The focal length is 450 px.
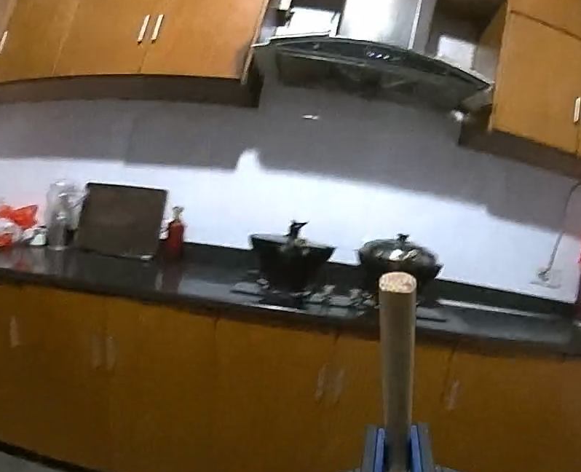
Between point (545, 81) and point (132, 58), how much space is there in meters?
1.570

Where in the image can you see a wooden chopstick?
(397, 355)

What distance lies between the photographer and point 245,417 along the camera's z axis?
1361 millimetres

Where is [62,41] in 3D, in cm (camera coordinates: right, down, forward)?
(-98.2, -83.8, 157.7)

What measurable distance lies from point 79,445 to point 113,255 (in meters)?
0.797

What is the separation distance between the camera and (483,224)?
6.123ft

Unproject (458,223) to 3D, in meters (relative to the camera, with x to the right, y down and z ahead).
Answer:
(0.725, -0.069, 1.873)

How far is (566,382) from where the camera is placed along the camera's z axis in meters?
1.301

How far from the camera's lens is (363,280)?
5.758 feet

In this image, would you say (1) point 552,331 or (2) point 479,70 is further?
(2) point 479,70

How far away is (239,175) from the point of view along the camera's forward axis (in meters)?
1.918

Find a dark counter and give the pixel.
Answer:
(123, 278)

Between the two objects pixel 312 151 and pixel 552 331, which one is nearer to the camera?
pixel 552 331

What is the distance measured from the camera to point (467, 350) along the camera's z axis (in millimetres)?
1320

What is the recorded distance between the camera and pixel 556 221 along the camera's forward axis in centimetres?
184.5

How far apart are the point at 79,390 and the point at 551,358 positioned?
5.426ft

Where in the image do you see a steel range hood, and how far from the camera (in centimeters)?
(370, 49), 143.0 centimeters

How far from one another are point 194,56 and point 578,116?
147.5 cm

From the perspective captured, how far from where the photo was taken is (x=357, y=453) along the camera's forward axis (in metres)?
1.348
